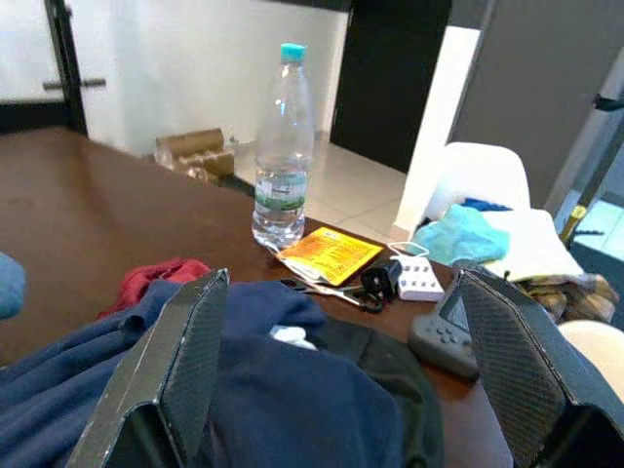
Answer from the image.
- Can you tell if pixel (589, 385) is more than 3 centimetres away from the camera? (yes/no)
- yes
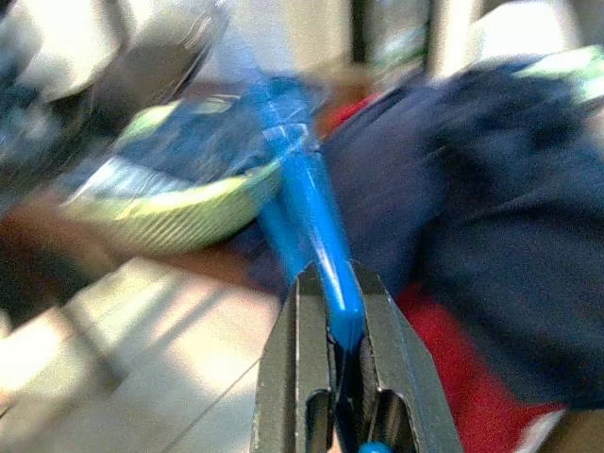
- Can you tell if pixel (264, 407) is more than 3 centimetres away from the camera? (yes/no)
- yes
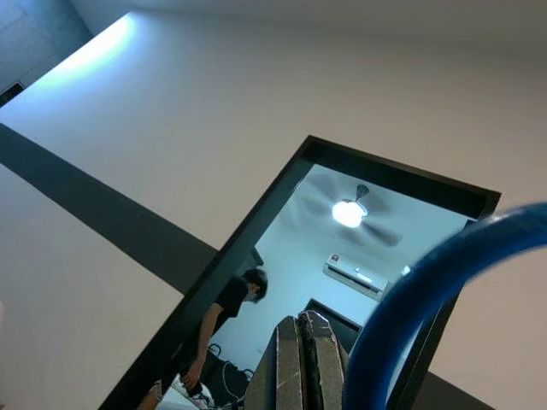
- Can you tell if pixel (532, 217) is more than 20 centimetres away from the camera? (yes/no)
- no
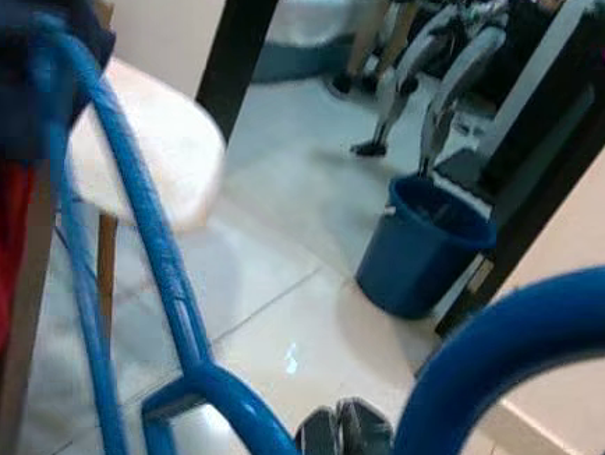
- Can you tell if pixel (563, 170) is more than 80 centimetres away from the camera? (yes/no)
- yes
